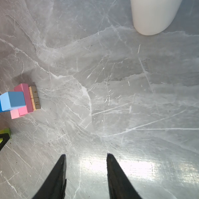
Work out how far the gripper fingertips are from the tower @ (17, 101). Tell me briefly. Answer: Something like 18.7 cm.
